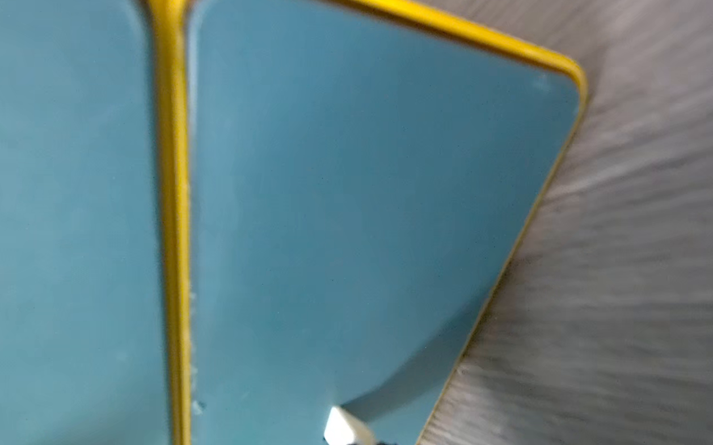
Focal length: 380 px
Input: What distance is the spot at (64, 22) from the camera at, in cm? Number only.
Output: 4.5
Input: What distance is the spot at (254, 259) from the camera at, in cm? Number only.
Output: 6.5
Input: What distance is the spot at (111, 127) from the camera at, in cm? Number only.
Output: 5.0
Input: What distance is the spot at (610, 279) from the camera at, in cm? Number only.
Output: 6.9
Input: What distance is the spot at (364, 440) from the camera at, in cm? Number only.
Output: 8.6
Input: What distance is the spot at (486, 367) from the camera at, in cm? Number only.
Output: 10.0
